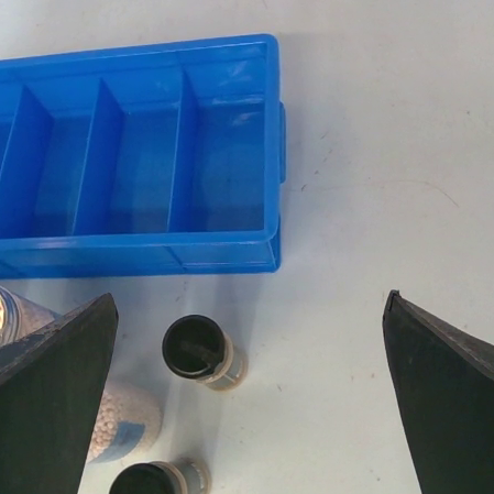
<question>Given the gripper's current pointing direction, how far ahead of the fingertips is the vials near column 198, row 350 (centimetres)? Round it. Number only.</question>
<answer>6</answer>
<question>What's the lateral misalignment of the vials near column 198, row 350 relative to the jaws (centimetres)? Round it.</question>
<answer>left 3</answer>
